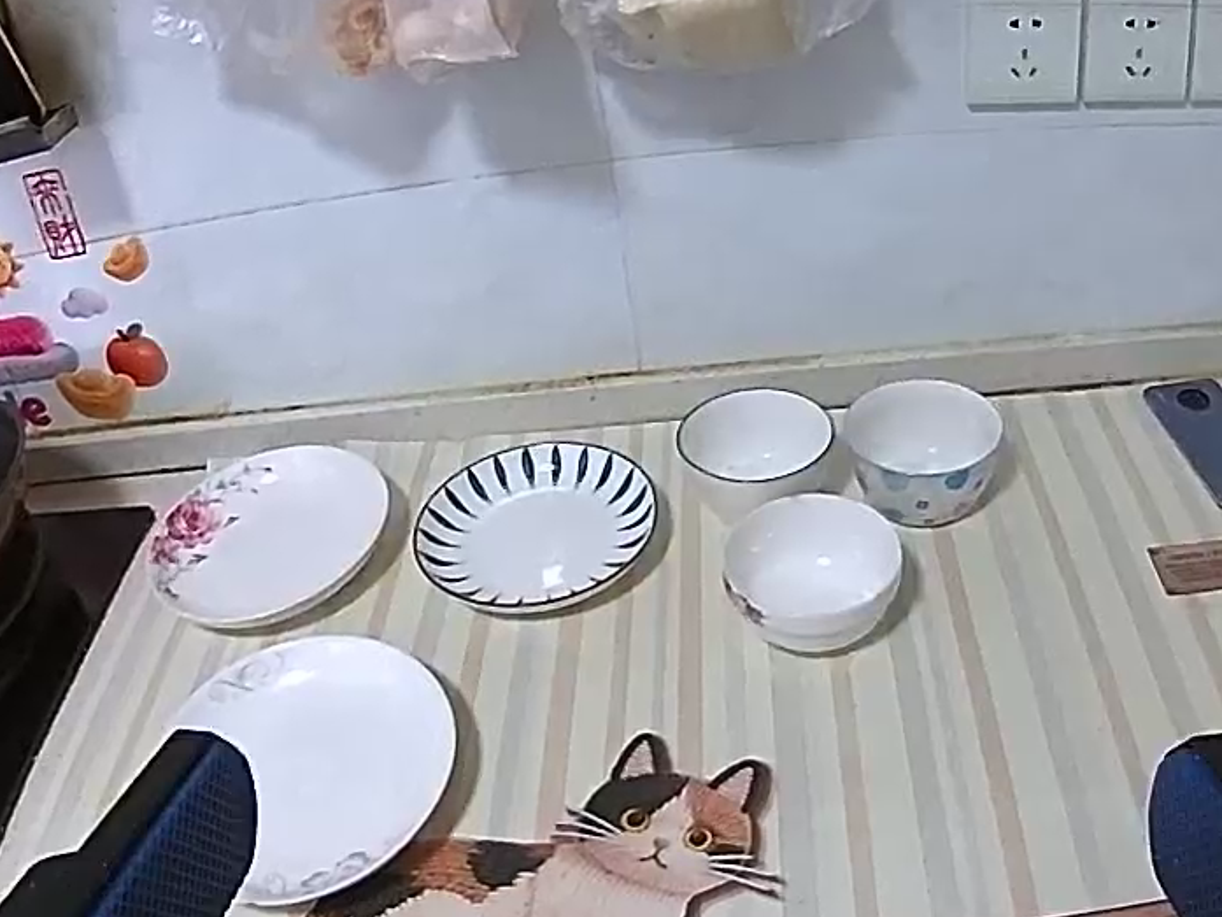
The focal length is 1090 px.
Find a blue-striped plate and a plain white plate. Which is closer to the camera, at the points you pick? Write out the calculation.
Blue-striped plate: pixel (539, 526), depth ≈ 80.1 cm
Plain white plate: pixel (333, 760), depth ≈ 63.6 cm
Depths: 63.6 < 80.1
Closer to the camera: plain white plate
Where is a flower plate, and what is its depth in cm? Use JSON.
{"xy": [269, 533], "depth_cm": 82.5}
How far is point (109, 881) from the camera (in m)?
0.084
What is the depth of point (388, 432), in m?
0.896
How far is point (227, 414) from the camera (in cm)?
89.4
